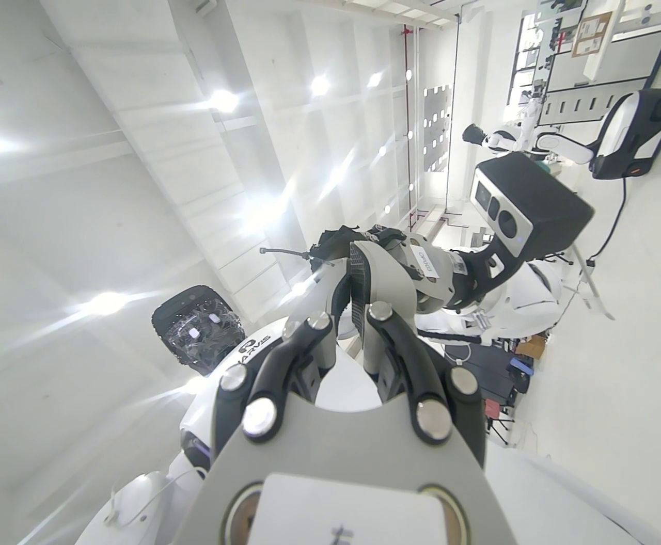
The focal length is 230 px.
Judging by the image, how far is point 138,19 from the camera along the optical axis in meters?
3.195

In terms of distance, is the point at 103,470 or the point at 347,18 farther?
the point at 347,18

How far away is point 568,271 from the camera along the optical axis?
10.170ft

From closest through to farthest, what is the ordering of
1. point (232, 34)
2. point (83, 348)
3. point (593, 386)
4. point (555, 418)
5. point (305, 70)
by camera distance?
point (593, 386)
point (555, 418)
point (83, 348)
point (232, 34)
point (305, 70)

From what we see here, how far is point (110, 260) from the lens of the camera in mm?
3802

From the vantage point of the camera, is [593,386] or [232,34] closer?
[593,386]

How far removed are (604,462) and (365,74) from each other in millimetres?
7509

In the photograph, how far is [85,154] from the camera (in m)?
3.397

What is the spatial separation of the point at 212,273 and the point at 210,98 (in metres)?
3.380

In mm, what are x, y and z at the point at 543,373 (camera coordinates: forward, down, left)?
(3255, 1677, -2725)

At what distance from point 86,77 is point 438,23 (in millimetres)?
7749

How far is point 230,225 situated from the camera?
4.791 m

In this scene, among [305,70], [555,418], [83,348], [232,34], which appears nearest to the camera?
[555,418]

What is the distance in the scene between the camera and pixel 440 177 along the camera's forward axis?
26.766 feet

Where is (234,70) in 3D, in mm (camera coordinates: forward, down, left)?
(4201, -3360, 2120)

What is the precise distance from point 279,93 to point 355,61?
7.408ft

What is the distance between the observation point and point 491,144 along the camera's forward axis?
2332 millimetres

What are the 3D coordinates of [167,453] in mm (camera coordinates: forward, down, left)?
(4085, 3529, 3247)

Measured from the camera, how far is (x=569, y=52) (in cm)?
219.9

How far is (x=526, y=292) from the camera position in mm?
250

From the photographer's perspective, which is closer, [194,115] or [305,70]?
[194,115]

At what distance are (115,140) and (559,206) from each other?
544.2 centimetres

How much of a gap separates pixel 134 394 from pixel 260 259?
3142mm
